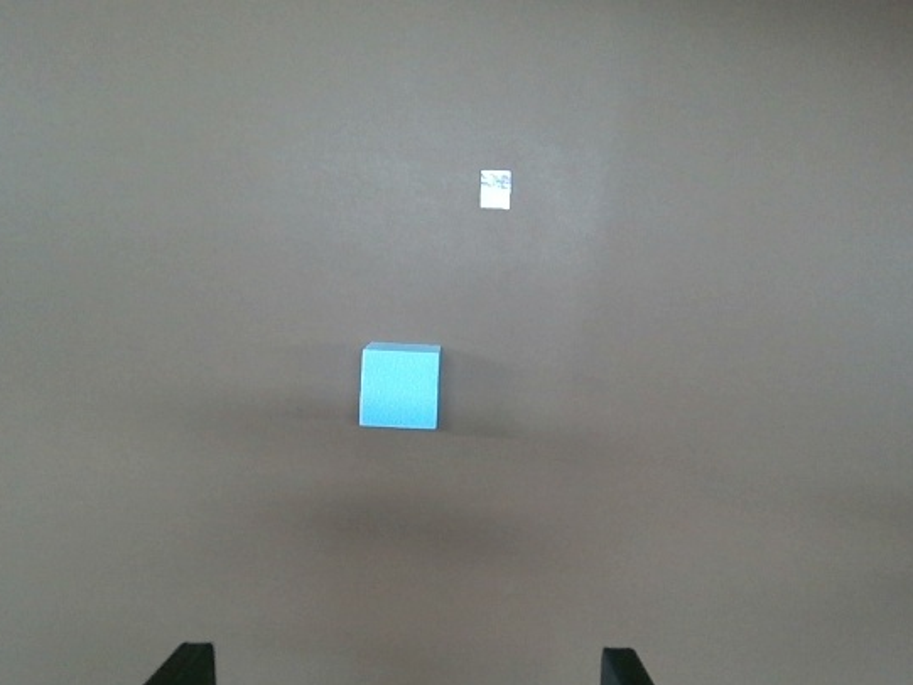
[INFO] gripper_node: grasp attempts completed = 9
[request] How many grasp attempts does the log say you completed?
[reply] 9 attempts
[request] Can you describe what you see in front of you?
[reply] I see a plain brownish-grey surface with a light blue block resting on it and a small white patch farther away. Two dark gripper tips show at the bottom edge of the view.
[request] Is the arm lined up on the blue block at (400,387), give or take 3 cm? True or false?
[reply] False
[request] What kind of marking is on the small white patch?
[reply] Bluish-grey mottled marks
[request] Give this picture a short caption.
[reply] Blue block on a plain surface
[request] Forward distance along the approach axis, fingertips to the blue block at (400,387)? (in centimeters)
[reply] 36.2 cm more.
